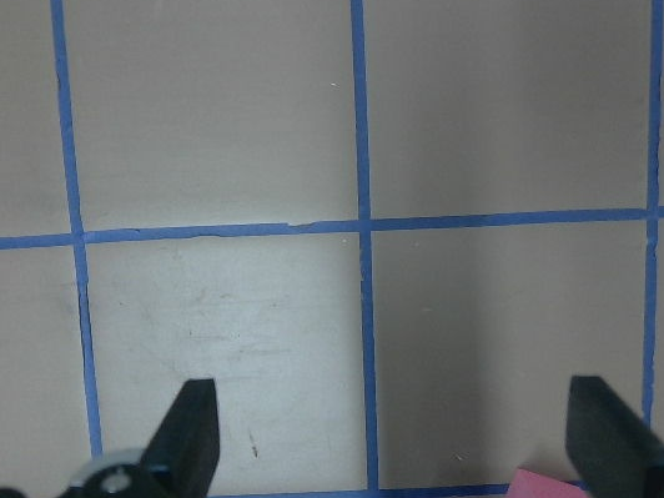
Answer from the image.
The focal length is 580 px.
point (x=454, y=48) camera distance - 0.466 metres
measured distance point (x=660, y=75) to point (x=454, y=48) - 0.170 metres
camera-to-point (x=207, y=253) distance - 0.490 metres
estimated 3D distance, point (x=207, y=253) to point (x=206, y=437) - 0.366 metres
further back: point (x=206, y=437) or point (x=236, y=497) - Point (x=236, y=497)
